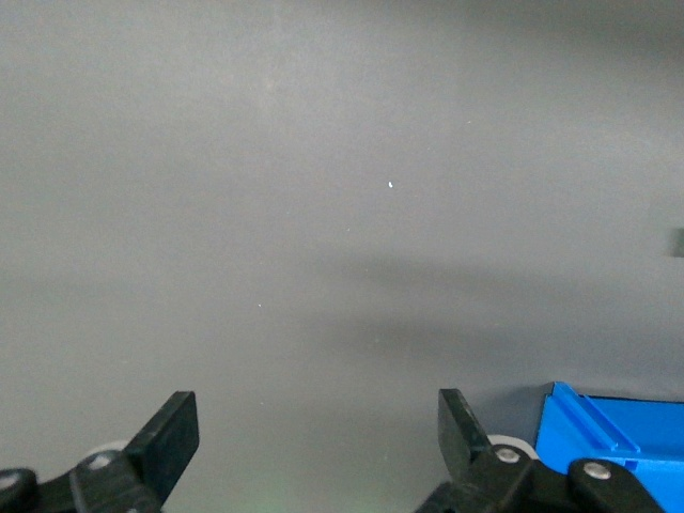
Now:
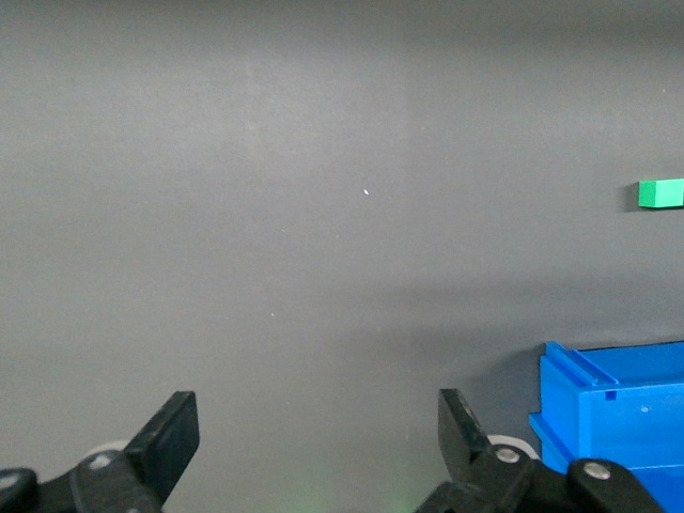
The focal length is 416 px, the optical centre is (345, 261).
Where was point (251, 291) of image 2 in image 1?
[239, 275]
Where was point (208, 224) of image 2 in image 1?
[201, 191]
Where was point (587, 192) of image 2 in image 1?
[636, 228]
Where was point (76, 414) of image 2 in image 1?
[17, 380]
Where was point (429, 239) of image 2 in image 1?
[451, 251]
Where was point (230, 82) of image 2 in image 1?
[252, 25]
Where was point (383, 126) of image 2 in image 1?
[423, 111]
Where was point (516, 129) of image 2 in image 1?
[574, 143]
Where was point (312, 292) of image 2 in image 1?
[309, 287]
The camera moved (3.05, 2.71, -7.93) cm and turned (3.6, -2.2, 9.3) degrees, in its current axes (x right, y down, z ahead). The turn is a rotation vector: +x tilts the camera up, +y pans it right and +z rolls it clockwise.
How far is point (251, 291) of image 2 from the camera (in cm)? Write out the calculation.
Same point in image 1: (239, 275)
Lens distortion: small
Without the rotation = (239, 275) rotated by (-3.6, 2.2, -9.3) degrees = (261, 317)
Disparity in y = 317 - 291 = 26 px
Pixels from centre = 317 - 261 = 56 px
Depth = (focal length * move down - pixels from centre * move ahead) / disparity = (416 * 2.71 - 56 * (-7.93)) / 26 = (1127.36 - (-444.08)) / 26 = 1571.44 / 26 = 60.4 cm
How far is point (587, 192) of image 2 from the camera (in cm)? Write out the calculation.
Same point in image 1: (636, 228)
Lens distortion: small
Without the rotation = (636, 228) rotated by (-3.6, 2.2, -9.3) degrees = (651, 205)
Disparity in x = 651 - 587 = 64 px
Pixels from centre = 651 - 345 = 306 px
Depth = (focal length * move right - pixels from centre * move ahead) / disparity = (416 * 3.05 - 306 * (-7.93)) / 64 = (1268.8 - (-2426.58)) / 64 = 3695.38 / 64 = 57.7 cm
